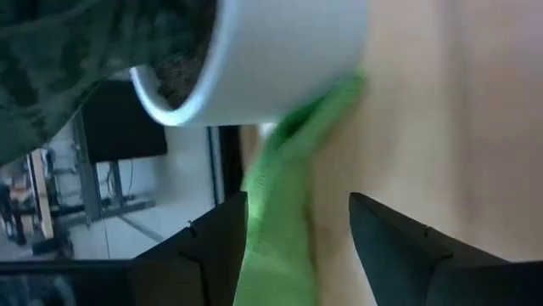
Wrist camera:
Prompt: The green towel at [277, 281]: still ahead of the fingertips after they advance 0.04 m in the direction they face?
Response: no

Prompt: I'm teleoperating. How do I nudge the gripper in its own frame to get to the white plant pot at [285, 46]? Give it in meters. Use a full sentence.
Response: Move 0.006 m to the left, 0.058 m up and 0.010 m forward.

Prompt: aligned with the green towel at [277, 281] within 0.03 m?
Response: no

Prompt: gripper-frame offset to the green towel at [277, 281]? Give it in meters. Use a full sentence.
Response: It's 0.008 m to the left, 0.064 m down and 0.025 m forward.

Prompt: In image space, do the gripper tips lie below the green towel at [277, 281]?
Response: No.

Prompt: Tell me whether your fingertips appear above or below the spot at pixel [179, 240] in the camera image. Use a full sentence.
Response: In the camera image, the fingertips are above the spot at pixel [179, 240].

